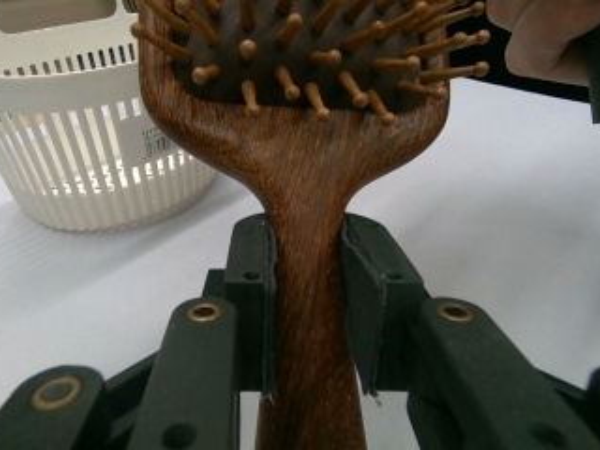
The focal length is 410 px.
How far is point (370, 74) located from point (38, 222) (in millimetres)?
245

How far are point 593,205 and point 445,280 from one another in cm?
14.3

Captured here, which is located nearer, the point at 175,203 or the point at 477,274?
the point at 477,274

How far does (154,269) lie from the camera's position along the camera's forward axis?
0.224 metres

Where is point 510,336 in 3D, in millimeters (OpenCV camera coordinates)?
(99, 53, 200)

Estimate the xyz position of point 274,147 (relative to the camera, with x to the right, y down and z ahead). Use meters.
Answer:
(-0.005, -0.016, 0.084)

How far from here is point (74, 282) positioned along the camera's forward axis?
0.214 meters

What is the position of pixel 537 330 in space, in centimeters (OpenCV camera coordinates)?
(11.3, 5.1, 20.4)

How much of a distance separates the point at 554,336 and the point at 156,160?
226 millimetres

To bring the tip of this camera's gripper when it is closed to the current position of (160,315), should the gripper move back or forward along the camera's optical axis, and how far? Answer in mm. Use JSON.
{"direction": "forward", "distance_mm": 84}

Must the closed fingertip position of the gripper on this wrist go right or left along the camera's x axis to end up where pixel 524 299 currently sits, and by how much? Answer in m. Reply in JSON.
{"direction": "right", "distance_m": 0.115}

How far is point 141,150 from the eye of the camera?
0.740 feet

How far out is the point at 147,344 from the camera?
185 millimetres

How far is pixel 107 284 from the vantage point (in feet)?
0.700

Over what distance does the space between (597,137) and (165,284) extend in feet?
1.269

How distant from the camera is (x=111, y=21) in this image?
0.289 meters

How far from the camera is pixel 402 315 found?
7.2 cm

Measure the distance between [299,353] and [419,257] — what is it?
176 mm

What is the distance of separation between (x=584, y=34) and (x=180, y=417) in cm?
16.3

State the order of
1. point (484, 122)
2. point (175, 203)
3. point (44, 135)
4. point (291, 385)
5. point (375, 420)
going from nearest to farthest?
point (291, 385) < point (375, 420) < point (44, 135) < point (175, 203) < point (484, 122)

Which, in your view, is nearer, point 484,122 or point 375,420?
point 375,420

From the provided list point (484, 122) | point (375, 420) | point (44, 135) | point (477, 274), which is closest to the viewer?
point (375, 420)

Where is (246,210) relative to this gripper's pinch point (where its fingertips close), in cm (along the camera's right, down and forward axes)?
(-3.6, -1.7, 15.9)

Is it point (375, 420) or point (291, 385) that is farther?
point (375, 420)

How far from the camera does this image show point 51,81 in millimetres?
183

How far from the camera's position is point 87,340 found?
0.606 feet

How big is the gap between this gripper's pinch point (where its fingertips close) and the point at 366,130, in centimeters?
4.0
